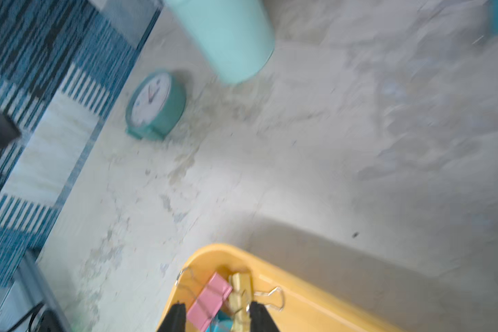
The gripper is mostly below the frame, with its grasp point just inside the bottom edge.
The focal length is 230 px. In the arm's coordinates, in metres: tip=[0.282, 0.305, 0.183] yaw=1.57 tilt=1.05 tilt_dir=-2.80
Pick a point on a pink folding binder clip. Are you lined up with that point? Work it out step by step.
Pink folding binder clip: at (217, 289)
Going straight down, the gripper lands at: (303, 320)
Error right in the image ≈ -0.078 m
Error up in the image ≈ 0.026 m
Image right, in the arm's axes = (cos(yaw), sin(yaw)) = (cos(1.57), sin(1.57)) = (0.001, 1.000)
Image up, in the arm's axes = (-sin(yaw), cos(yaw)) = (-1.000, 0.001)
Move = error right × image right + error up × image up = -0.078 × (0.001, 1.000) + 0.026 × (-1.000, 0.001) = (-0.026, -0.078) m
New position = tip + move = (0.282, 0.305) + (-0.026, -0.078) = (0.256, 0.227) m
Length of the move = √((-0.026)² + (-0.078)²) = 0.082 m
Lined up (within 0.02 m)? 0.082 ≥ 0.02, so no
